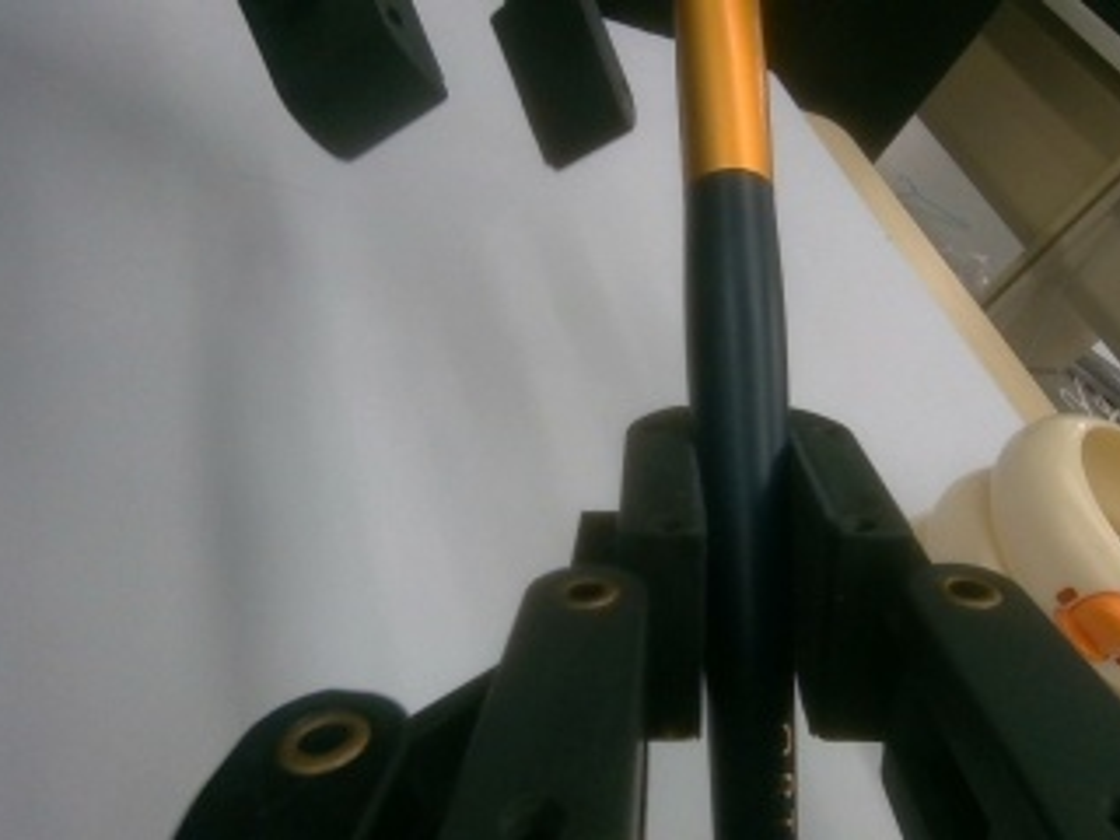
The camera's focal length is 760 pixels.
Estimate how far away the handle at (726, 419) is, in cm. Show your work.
Physical size ≈ 1.1 cm
Endpoints: (693, 421), (784, 418)
Apparent size = √((784 - 693)² + (421 - 418)²) = 91 px
Distance = focal length · physical size / apparent size = 760 · 1.1 / 91 = 9.2 cm
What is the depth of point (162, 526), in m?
0.197
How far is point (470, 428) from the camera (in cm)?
26.2
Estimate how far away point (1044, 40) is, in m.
1.561
